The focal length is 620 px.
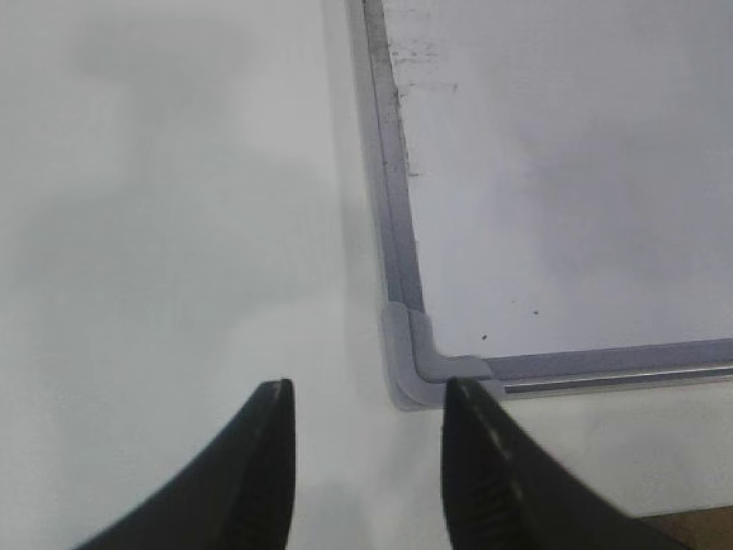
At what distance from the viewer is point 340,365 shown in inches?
11.23

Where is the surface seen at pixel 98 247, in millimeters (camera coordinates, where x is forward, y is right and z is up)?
(297, -128, 13)

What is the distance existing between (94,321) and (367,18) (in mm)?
210

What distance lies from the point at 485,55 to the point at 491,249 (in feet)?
0.364

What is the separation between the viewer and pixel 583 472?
27.9 cm

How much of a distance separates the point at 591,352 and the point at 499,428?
20.6 centimetres

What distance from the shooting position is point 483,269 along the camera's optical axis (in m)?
0.295

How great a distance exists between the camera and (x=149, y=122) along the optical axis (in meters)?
0.320

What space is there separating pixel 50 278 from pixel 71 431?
7.2 centimetres

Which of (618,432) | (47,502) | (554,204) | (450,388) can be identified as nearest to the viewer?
(450,388)

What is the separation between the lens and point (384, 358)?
287 mm

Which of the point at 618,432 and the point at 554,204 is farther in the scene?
the point at 554,204

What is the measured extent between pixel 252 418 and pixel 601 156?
0.893ft

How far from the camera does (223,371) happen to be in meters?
0.282

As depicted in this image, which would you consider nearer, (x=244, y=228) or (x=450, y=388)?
(x=450, y=388)

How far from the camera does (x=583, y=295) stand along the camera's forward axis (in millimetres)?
294

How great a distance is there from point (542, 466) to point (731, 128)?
0.311 metres

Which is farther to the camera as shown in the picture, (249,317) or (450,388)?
(249,317)

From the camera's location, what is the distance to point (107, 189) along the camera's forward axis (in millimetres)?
306

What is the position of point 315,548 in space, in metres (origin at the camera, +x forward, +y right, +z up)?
(0.262, -0.021, -0.113)

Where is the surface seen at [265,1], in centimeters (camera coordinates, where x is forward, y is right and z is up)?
(34.8, -5.7, 15.3)

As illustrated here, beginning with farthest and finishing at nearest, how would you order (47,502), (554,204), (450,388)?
(554,204) > (47,502) > (450,388)

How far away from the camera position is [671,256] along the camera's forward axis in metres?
0.304
